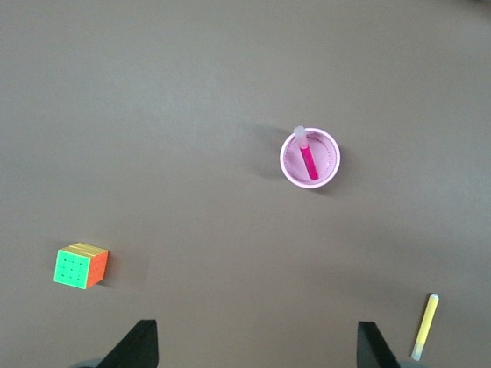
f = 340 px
- You're trying to reach the pink marker. Move left or right?
= right
- How far does the hand have to reach forward to get level with the pink marker (metres)? Roughly is fine. Just the number.
= 0.34
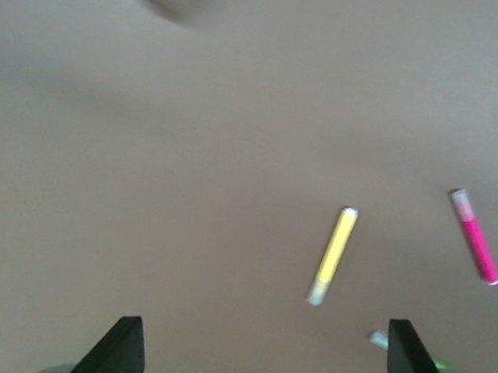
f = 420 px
- You're trying to reach the pink marker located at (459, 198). Move left or right?
= right
- How far does the hand have to reach forward to get level with the pink marker (metres)? Roughly is fine. Just the number.
= 0.32
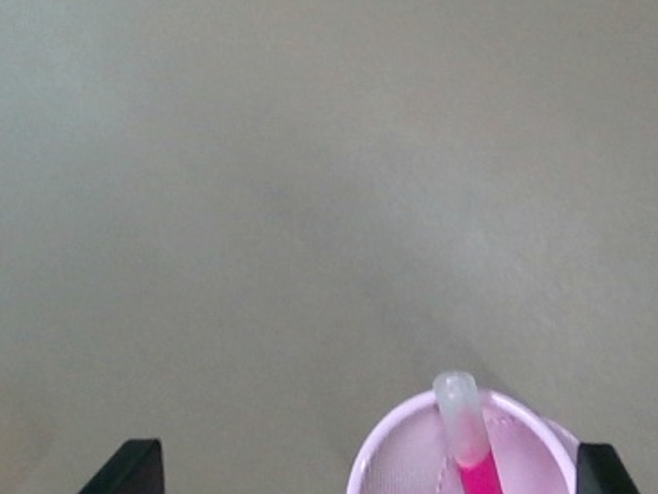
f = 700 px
- You're trying to reach the pink marker. Move left or right?
= right
- How far does the hand have to reach forward to get level with the pink marker (metres)? Roughly is fine. Just the number.
= 0.08
